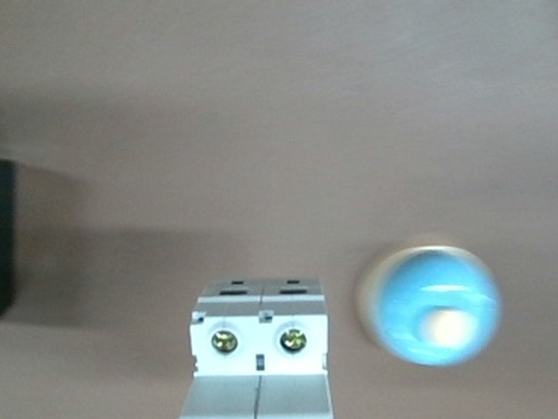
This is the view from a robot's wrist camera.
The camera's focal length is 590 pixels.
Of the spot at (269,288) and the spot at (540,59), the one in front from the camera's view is the spot at (269,288).
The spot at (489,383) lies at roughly 32.2 cm from the camera.
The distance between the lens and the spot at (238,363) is 15.2 cm.
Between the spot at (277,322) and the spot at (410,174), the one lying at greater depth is the spot at (410,174).
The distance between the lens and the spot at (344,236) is 29.7 cm.
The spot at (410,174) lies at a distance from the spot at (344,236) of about 4.5 cm.
